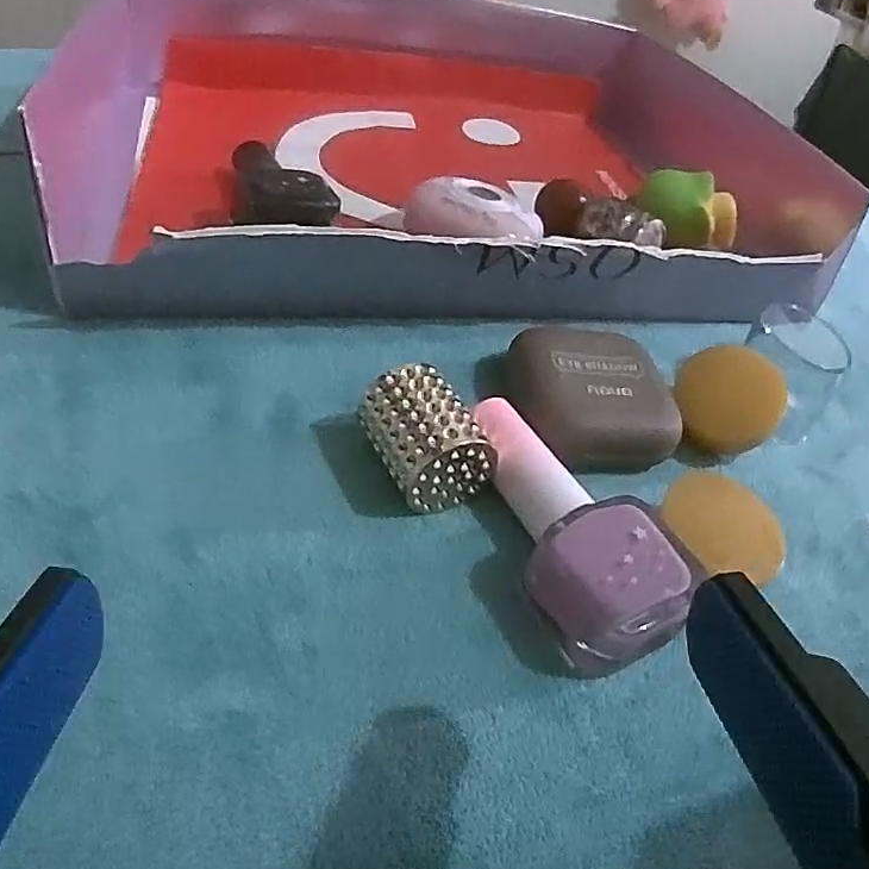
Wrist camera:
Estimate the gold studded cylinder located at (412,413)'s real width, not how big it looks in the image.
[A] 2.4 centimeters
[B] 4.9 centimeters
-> A
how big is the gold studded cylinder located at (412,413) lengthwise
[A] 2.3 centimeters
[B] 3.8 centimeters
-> B
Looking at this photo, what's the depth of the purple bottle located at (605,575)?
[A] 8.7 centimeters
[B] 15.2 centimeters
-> B
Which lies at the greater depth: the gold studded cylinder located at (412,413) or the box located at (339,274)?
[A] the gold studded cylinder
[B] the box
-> B
